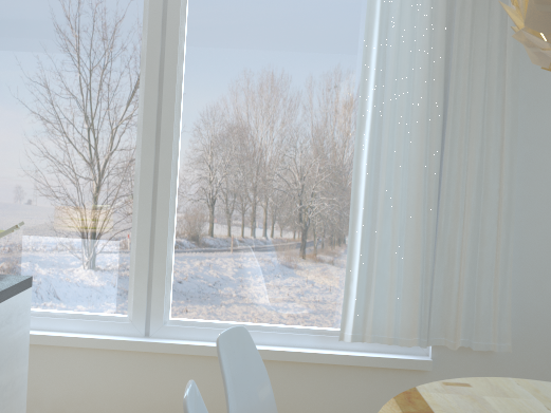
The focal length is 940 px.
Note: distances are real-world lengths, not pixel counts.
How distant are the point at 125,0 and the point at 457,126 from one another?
1.69m

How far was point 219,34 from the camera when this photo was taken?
4521 millimetres

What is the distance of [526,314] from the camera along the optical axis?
451cm

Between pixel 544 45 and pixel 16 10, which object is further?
pixel 16 10

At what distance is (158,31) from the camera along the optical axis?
4.48 metres

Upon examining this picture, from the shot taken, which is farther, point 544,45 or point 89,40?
point 89,40

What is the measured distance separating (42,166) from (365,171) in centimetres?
156

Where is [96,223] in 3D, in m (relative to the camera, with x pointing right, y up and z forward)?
(-0.88, -0.08, 4.54)

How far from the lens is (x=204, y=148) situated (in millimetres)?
4540

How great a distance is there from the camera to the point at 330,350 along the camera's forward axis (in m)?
4.54

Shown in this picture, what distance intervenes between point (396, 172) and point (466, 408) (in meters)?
1.74

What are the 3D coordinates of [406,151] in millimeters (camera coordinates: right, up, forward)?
(602, 254, 4377)

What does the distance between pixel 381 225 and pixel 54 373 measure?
5.64 ft

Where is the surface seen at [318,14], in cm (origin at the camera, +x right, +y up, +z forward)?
(21, 93, 453)

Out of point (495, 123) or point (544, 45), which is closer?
point (544, 45)

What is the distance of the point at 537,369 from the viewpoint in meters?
4.52

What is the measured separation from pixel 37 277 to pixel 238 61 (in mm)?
1446

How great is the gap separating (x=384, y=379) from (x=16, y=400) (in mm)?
1893

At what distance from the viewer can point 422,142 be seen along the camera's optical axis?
14.3 feet

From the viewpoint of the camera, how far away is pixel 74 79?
451cm

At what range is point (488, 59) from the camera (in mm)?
4408
